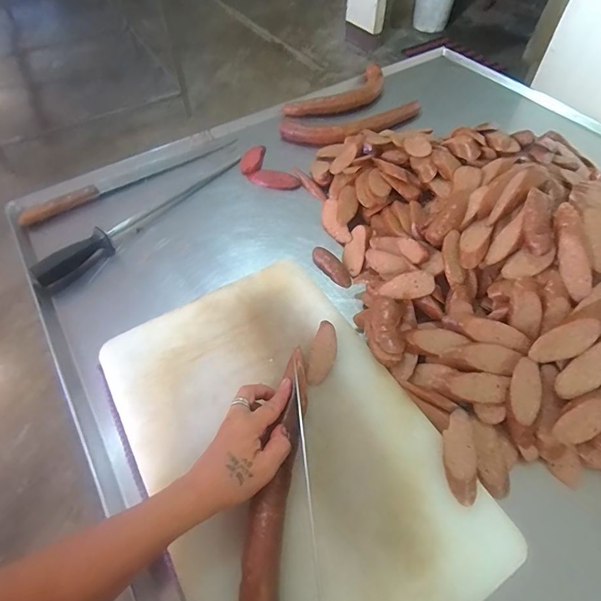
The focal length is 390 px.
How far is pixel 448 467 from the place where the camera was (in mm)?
415

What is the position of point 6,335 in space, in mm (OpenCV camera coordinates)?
(-1148, 136, 1505)

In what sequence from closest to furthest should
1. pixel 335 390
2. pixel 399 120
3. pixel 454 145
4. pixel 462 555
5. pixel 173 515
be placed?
pixel 173 515, pixel 462 555, pixel 335 390, pixel 454 145, pixel 399 120

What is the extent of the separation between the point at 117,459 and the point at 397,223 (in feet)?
1.578

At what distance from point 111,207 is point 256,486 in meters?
0.561

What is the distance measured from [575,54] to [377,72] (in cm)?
172.9

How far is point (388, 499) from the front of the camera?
1.322 ft

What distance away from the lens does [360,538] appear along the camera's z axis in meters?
0.382

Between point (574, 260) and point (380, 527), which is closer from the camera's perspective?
point (380, 527)

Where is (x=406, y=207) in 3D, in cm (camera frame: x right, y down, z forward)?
(16.3, -14.3, 60.0)

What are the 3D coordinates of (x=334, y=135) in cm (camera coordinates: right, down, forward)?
(7.1, -34.0, 79.8)

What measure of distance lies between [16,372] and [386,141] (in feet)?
4.908

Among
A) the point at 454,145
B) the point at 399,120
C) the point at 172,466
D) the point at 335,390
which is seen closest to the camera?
the point at 172,466

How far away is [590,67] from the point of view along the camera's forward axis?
77.35 inches

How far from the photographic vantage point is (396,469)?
421mm

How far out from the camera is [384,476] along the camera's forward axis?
41.7cm

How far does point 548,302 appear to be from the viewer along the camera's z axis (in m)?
0.461

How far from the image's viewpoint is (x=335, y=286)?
59.3cm

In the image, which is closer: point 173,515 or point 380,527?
point 173,515

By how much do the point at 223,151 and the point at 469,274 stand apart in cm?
54.9

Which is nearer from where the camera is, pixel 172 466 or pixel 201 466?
pixel 201 466

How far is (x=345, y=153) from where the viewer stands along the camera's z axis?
72.6 centimetres

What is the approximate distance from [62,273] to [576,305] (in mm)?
688
